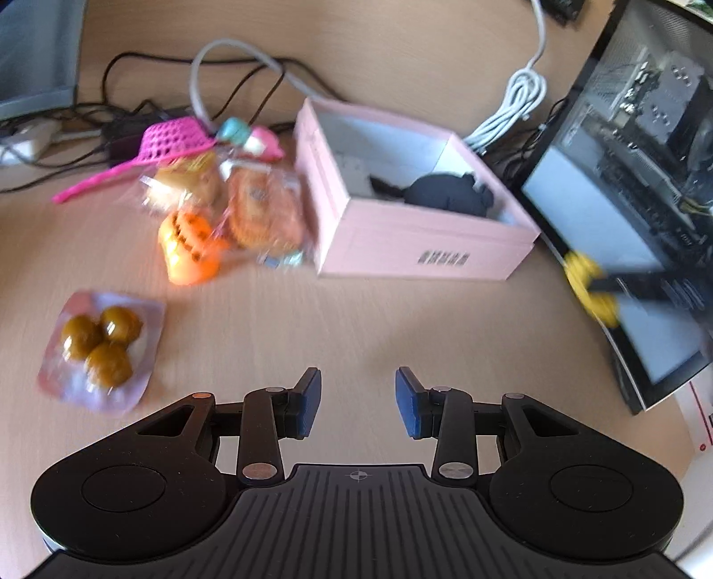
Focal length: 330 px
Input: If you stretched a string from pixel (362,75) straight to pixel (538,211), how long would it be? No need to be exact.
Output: I'd say 29 cm.
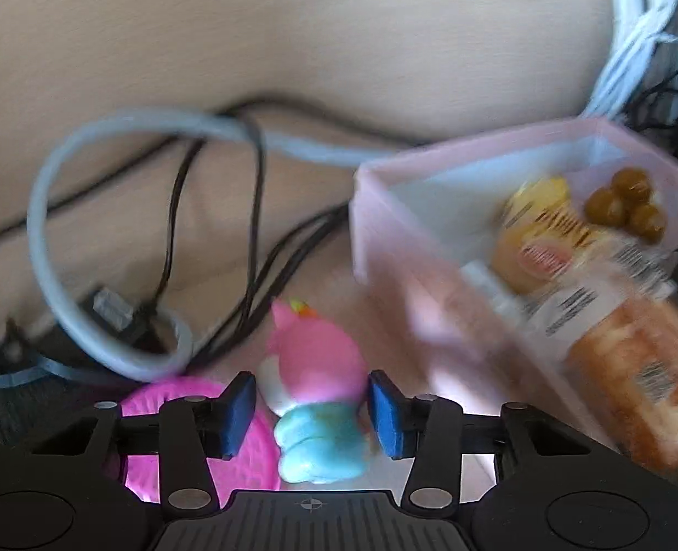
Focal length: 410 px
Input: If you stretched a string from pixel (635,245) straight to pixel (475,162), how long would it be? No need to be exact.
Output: I'd say 10 cm.
